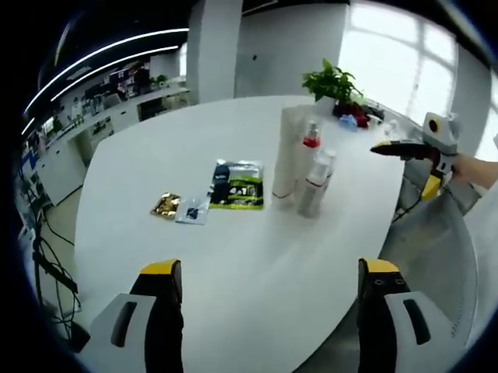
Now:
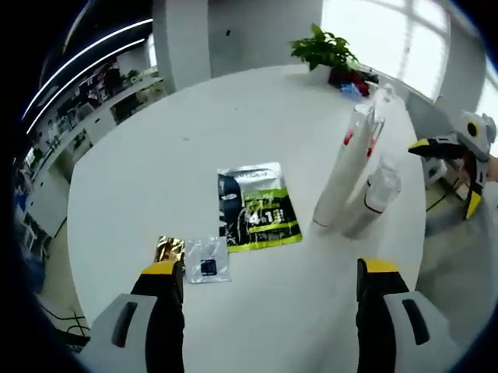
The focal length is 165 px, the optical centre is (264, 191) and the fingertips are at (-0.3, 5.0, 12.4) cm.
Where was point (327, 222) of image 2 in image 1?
[281, 194]
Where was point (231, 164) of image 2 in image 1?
[229, 158]
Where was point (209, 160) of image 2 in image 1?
[213, 153]
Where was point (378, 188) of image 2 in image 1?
[316, 167]
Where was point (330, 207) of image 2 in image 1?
[283, 184]
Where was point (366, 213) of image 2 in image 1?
[309, 187]
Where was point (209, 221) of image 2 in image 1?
[201, 187]
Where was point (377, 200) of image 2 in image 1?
[315, 175]
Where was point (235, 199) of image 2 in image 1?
[224, 178]
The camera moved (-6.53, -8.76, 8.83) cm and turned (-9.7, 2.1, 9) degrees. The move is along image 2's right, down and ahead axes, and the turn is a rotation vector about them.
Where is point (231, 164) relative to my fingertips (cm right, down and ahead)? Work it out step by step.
Same point in image 1: (229, 158)
Lens distortion: small
Corrected for the turn = (229, 158) rotated by (9.7, -2.1, -9) degrees = (214, 134)
Parallax in y = 134 - 164 = -30 px
Pixels from centre = 134 - 191 = -57 px
Depth = (focal length * move down - pixels from centre * move ahead) / parallax = (165 * (-8.76) - (-57) * 8.83) / (-30) = (-1445.4 - (-503.31)) / (-30) = -942.09 / (-30) = 31.4 cm
Right of the camera ≈ -6.5 cm
Down from the camera ≈ -5.4 cm
Offset = (right, down, depth) - fingertips = (-6.5, -5.4, 31.4) - (-0.3, 5.0, 12.4) = (-6.2, -10.4, 19.0) cm
Would the fingertips close on that exact spot? no
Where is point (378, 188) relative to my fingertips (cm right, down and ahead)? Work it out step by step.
Same point in image 1: (316, 167)
Lens distortion: too large to triangulate
Depth by eye ≈ 14.6 cm
Right of the camera ≈ 12.2 cm
Down from the camera ≈ -0.3 cm
Offset = (right, down, depth) - fingertips = (12.2, -0.3, 14.6) - (-0.3, 5.0, 12.4) = (12.5, -5.3, 2.2) cm
Would the fingertips close on that exact spot? no
